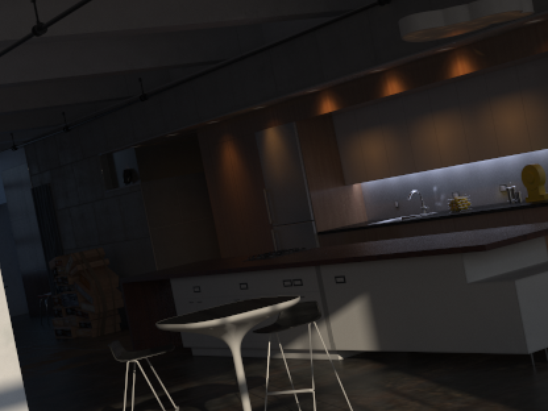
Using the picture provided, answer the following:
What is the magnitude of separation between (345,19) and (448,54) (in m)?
1.24

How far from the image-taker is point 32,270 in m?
24.8

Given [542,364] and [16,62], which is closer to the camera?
[542,364]

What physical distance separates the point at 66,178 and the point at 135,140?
2.84m

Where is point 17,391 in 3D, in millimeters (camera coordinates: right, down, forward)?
(-385, 282, 1798)

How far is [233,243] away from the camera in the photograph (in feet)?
53.4

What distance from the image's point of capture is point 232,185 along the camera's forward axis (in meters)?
16.0

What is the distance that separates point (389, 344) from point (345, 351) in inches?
36.6

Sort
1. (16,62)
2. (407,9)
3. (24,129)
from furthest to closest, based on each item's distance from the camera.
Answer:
(24,129)
(16,62)
(407,9)

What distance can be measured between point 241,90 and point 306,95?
842 mm

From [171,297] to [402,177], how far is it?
3.18 m

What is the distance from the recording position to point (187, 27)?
1210cm

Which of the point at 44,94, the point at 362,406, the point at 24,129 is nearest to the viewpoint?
the point at 362,406

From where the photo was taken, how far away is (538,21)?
10.6 m

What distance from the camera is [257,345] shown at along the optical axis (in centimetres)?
1187

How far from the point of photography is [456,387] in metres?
8.32

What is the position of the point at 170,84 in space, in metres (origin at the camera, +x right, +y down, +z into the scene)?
(-1.39, -1.63, 15.98)

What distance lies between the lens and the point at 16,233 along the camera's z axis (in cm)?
2520

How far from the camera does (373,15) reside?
39.3 feet

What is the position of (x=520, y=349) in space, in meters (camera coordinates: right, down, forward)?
(1.83, 1.07, 8.53)

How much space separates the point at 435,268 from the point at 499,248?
0.54 metres

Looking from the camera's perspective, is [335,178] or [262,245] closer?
[335,178]

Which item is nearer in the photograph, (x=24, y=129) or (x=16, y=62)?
(x=16, y=62)
